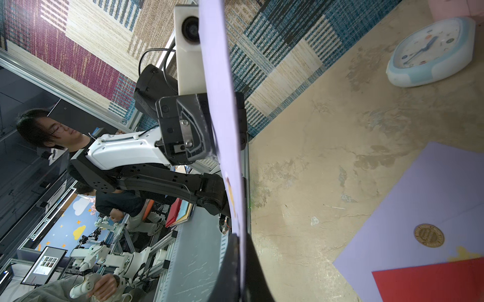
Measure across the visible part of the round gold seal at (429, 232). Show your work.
True span ≈ 2.5 cm
Opposite edges: (425, 245), (432, 225)
Apparent span = √((432 − 425)² + (245 − 225)²) = 21 px
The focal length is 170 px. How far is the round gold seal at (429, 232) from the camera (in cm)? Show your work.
Depth = focal length × true span ÷ apparent span = 170 × 2.5 ÷ 21 = 20.2 cm
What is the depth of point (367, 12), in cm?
47.3
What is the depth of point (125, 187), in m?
0.380
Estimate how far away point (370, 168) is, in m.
0.290
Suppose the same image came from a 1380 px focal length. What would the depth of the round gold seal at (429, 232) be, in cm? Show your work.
Depth = focal length × true span ÷ apparent span = 1380 × 2.5 ÷ 21 = 164.3 cm
